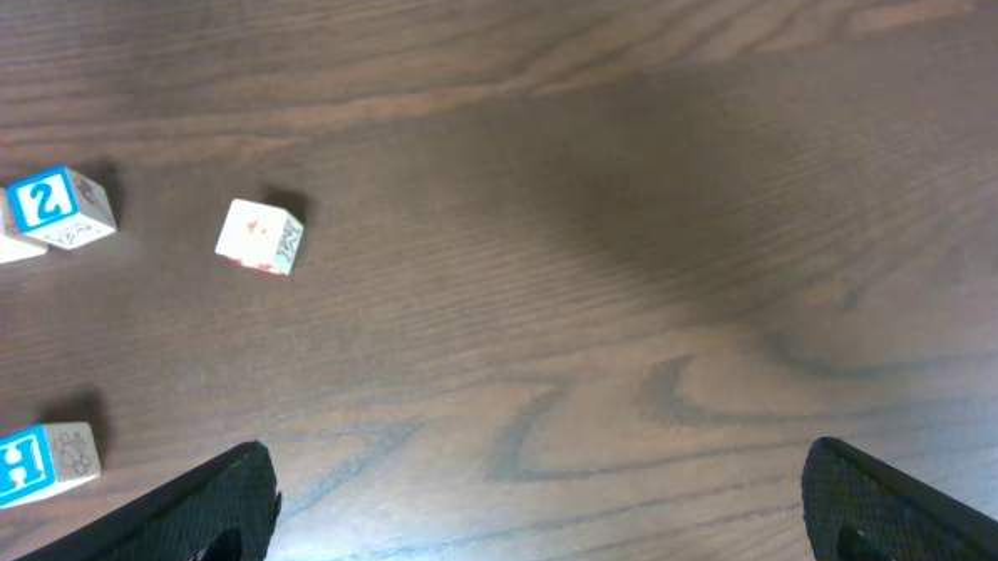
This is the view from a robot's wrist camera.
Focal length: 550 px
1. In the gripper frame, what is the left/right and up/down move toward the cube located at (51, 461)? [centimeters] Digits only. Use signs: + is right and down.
(-22.6, 10.9)
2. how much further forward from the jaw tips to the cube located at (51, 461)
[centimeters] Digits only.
12.2
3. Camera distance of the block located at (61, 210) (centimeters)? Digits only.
27.7
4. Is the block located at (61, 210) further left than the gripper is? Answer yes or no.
Yes
